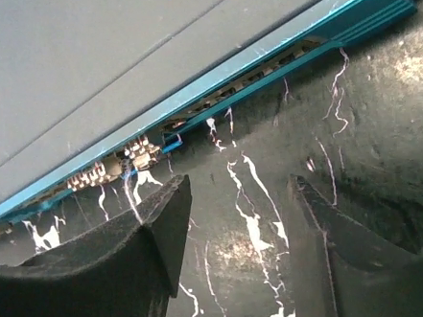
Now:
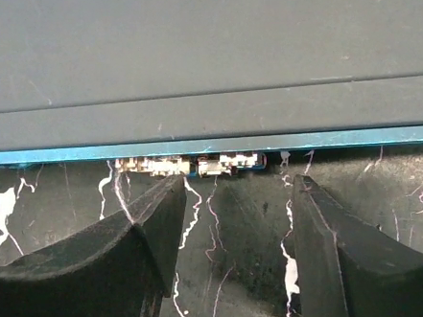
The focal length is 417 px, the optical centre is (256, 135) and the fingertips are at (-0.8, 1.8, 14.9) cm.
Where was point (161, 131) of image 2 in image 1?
[71, 148]
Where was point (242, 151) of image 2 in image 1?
[129, 140]
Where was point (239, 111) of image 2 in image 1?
[107, 107]
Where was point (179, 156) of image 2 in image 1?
[97, 162]
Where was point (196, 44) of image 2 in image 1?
[66, 63]
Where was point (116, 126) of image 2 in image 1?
[45, 156]
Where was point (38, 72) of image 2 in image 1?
out of view
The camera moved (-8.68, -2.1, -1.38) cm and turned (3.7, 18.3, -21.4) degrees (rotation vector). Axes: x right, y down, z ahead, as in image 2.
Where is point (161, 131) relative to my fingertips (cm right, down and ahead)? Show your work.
Same point in image 1: (71, 148)
Lens distortion: small
Corrected for the turn = (71, 148) rotated by (-3.7, -18.3, 21.4) degrees = (-113, 68)
Parallax in x = -113 - 161 = -274 px
Pixels from centre = -113 - 256 = -369 px
Depth = (focal length × move right - pixels from centre × move ahead) / parallax = (417 × (-8.68) - (-369) × (-1.38)) / (-274) = (-3619.56 - 509.22) / (-274) = -4128.78 / (-274) = 15.1 cm
Right of the camera = (x - centre x) × depth / focal length = (161 - 256) × 15.1 / 417 = -3.4 cm
Down from the camera = (y - centre y) × depth / focal length = (131 - 135) × 15.1 / 417 = -0.1 cm
From the fingertips = (right, down, depth) - fingertips = (-3.4, -0.1, 15.1) - (-0.8, 1.8, 14.9) = (-2.6, -1.9, 0.2) cm
Would closing now pinch that exact spot? no
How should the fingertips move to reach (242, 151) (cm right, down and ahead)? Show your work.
Same point in image 1: (129, 140)
Lens distortion: small
Corrected for the turn = (129, 140) rotated by (-3.7, -18.3, 21.4) degrees = (-32, 88)
Parallax in x = -32 - 242 = -274 px
Pixels from centre = -32 - 256 = -288 px
Depth = (focal length × move right - pixels from centre × move ahead) / parallax = (417 × (-8.68) - (-288) × (-1.38)) / (-274) = (-3619.56 - 397.44) / (-274) = -4017 / (-274) = 14.7 cm
Right of the camera = (x - centre x) × depth / focal length = (242 - 256) × 14.7 / 417 = -0.5 cm
Down from the camera = (y - centre y) × depth / focal length = (151 - 135) × 14.7 / 417 = 0.6 cm
From the fingertips = (right, down, depth) - fingertips = (-0.5, 0.6, 14.7) - (-0.8, 1.8, 14.9) = (0.3, -1.2, -0.2) cm
Would closing now pinch that exact spot? maybe
